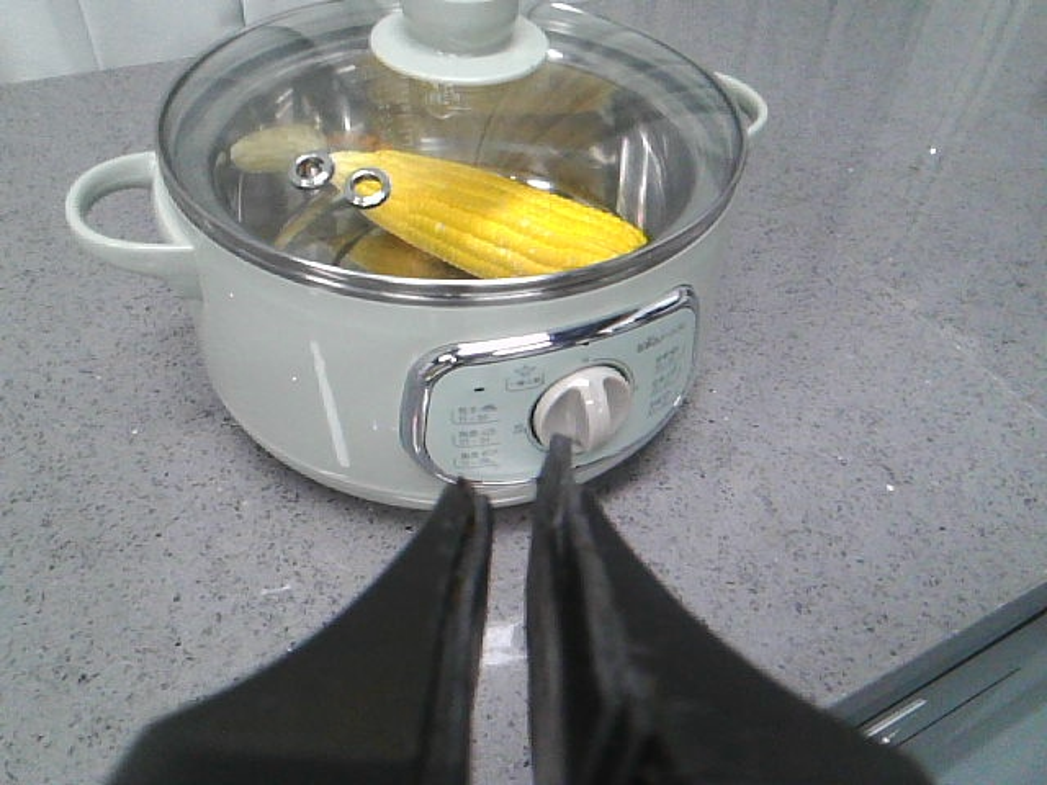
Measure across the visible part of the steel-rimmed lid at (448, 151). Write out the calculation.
True size: about 22.4 cm
Endpoints: (159, 149), (743, 155)
Size in pixels = sqrt((743 - 159)^2 + (155 - 149)^2) = 584 px
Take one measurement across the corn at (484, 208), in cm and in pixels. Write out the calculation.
True size: about 4.6 cm
Endpoints: (464, 268), (497, 175)
Size in pixels = sqrt((497 - 464)^2 + (268 - 175)^2) = 99 px
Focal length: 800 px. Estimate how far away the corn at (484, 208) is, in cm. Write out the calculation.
Distance from the camera = focal length * true size / size in pixels = 800 * 4.6 / 99 = 37.2 cm
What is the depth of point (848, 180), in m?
0.57
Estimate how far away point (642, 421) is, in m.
0.32
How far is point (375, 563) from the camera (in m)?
0.34
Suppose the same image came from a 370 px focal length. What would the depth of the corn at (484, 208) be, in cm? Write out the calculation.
Distance from the camera = focal length * true size / size in pixels = 370 * 4.6 / 99 = 17.2 cm
